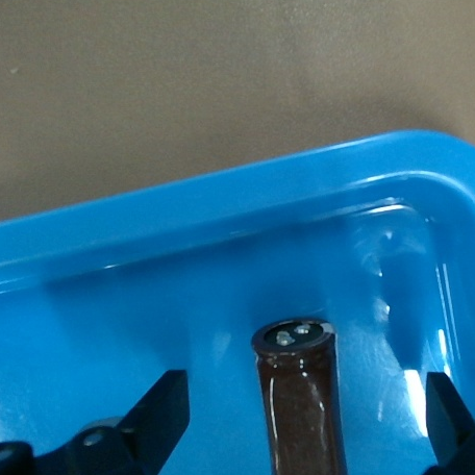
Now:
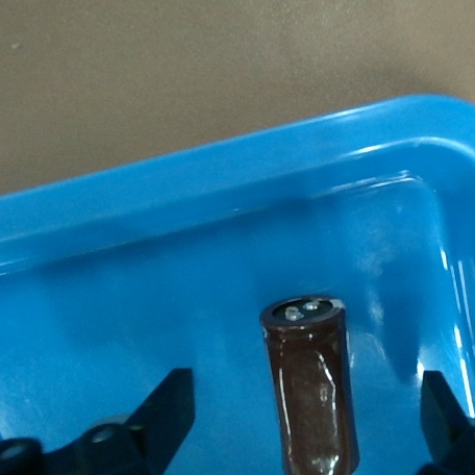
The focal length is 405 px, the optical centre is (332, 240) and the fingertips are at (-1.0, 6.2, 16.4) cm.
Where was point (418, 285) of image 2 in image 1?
[409, 305]
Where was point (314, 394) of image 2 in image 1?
[303, 418]
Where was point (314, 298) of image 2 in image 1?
[305, 321]
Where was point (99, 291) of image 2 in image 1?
[101, 306]
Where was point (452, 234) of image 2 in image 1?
[442, 257]
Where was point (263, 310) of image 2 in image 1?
[255, 332]
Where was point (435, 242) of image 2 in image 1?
[426, 264]
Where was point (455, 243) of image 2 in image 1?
[445, 265]
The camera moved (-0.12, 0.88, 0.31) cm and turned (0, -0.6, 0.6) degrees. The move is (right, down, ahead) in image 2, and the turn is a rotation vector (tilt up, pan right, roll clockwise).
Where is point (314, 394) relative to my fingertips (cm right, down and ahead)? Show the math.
Match in image 1: (303, 418)
Lens distortion: small
With the camera's turn undone = (303, 418) rotated by (0, 0.6, -0.6) degrees = (309, 418)
Shift in y = 418 − 394 = 24 px
Pixels from centre = 418 − 240 = 178 px
Depth = (focal length × move down − pixels from centre × move ahead) / shift = (405 × 0.88 − 178 × 0.31) / 24 = (356.4 − 55.18) / 24 = 301.22 / 24 = 12.6 cm
Right of the camera = (x − centre x) × depth / focal length = (314 − 332) × 12.6 / 405 = -0.6 cm
Down from the camera = (y − centre y) × depth / focal length = (394 − 240) × 12.6 / 405 = 4.8 cm
Offset = (right, down, depth) − fingertips = (-0.6, 4.8, 12.6) − (-1.0, 6.2, 16.4) = (0.4, -1.4, -3.8) cm
Between the fingers? maybe
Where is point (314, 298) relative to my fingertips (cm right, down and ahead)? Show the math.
Match in image 1: (305, 321)
Lens distortion: small
With the camera's turn undone = (305, 321) rotated by (0, 0.6, -0.6) degrees = (310, 321)
Shift in y = 321 − 298 = 23 px
Pixels from centre = 321 − 240 = 81 px
Depth = (focal length × move down − pixels from centre × move ahead) / shift = (405 × 0.88 − 81 × 0.31) / 23 = (356.4 − 25.11) / 23 = 331.29 / 23 = 14.4 cm
Right of the camera = (x − centre x) × depth / focal length = (314 − 332) × 14.4 / 405 = -0.6 cm
Down from the camera = (y − centre y) × depth / focal length = (298 − 240) × 14.4 / 405 = 2.1 cm
Offset = (right, down, depth) − fingertips = (-0.6, 2.1, 14.4) − (-1.0, 6.2, 16.4) = (0.4, -4.1, -2.0) cm
Between the fingers? no
